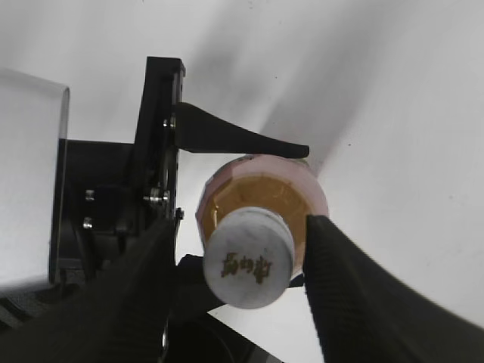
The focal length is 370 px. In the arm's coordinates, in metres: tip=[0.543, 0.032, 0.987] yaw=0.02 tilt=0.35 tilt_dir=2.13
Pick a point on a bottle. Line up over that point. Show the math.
Bottle: at (258, 200)
Going straight down, the gripper lands at: (240, 245)
Error right in the picture ~ 0.002 m
Error up in the picture ~ 0.007 m
Picture right, in the arm's axes = (cos(yaw), sin(yaw)) = (cos(0.02), sin(0.02)) = (1.000, 0.020)
Picture up, in the arm's axes = (-sin(yaw), cos(yaw)) = (-0.020, 1.000)
Move = error right * picture right + error up * picture up = 0.002 * (1.000, 0.020) + 0.007 * (-0.020, 1.000) = (0.002, 0.007) m
Target = tip + move = (0.543, 0.032) + (0.002, 0.007) = (0.545, 0.039) m
Distance to move = sqrt(0.002**2 + 0.007**2) = 0.007 m
Lined up before moving (within 0.02 m)? 0.007 < 0.02, so yes
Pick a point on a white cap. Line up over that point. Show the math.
White cap: at (249, 249)
Going straight down, the gripper lands at: (240, 245)
Error right in the picture ~ 0.004 m
Error up in the picture ~ 0.000 m
Picture right, in the arm's axes = (cos(yaw), sin(yaw)) = (cos(0.02), sin(0.02)) = (1.000, 0.020)
Picture up, in the arm's axes = (-sin(yaw), cos(yaw)) = (-0.020, 1.000)
Move = error right * picture right + error up * picture up = 0.004 * (1.000, 0.020) + 0.000 * (-0.020, 1.000) = (0.004, 0.000) m
Target = tip + move = (0.543, 0.032) + (0.004, 0.000) = (0.547, 0.032) m
Distance to move = sqrt(0.004**2 + 0.000**2) = 0.004 m
Lined up before moving (within 0.02 m)? 0.004 < 0.02, so yes
